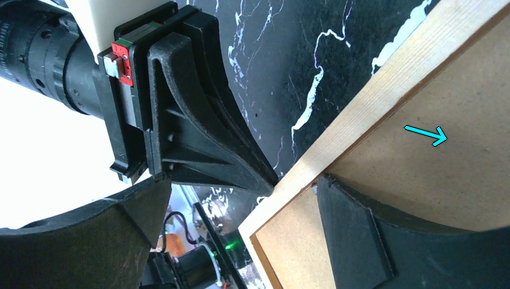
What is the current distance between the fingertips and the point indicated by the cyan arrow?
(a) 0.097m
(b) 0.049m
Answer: (a) 0.097m
